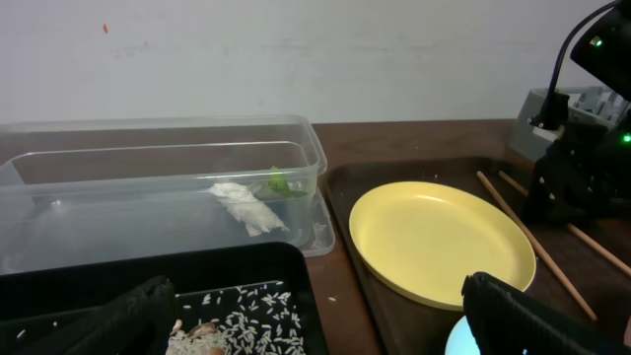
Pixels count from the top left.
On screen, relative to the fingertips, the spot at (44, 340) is lower.
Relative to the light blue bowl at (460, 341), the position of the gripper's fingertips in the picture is higher.
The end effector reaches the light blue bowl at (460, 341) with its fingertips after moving 95 mm right, 117 mm down and 70 mm forward.
